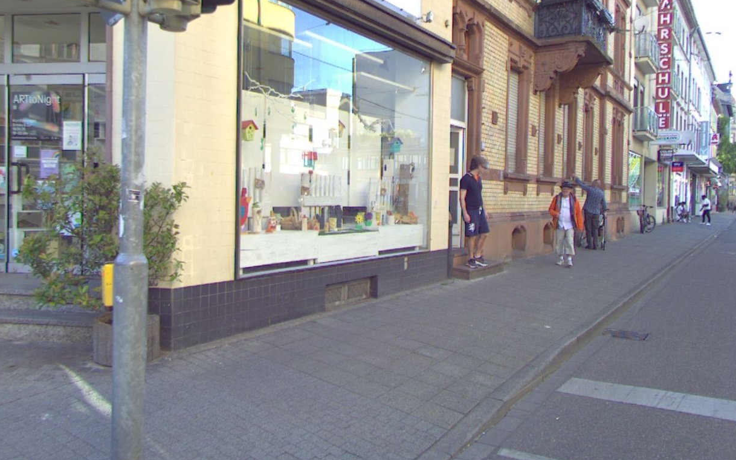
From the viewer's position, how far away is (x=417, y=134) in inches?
351

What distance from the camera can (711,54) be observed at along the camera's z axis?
5400 cm

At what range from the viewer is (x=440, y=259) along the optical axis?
919 cm

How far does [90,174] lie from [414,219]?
5345mm

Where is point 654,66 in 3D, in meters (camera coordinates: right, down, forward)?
(12.30, -6.80, 26.86)

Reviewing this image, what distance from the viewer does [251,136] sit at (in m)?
6.61

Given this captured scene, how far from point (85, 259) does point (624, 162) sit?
21.5 metres

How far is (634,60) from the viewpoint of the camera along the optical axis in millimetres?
24188

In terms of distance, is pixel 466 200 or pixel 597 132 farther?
pixel 597 132

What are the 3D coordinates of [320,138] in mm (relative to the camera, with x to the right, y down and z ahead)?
(-615, -1137, 7645)

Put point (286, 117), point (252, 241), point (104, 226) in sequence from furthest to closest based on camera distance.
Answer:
1. point (286, 117)
2. point (252, 241)
3. point (104, 226)

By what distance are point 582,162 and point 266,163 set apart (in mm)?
12917

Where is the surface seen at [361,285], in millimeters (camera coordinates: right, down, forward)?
(-85, 665, 7582)

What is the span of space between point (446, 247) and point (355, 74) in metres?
3.06

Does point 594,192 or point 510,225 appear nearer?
point 510,225

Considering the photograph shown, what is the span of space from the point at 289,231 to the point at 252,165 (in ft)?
2.86

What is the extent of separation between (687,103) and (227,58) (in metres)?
41.7

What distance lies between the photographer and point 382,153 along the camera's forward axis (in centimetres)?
953

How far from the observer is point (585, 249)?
1549 centimetres

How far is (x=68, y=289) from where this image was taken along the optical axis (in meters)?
5.24

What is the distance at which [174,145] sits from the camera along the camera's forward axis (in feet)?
15.8

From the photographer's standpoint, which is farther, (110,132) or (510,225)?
(510,225)

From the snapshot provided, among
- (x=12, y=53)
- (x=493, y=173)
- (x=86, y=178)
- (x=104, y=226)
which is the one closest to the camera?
(x=86, y=178)
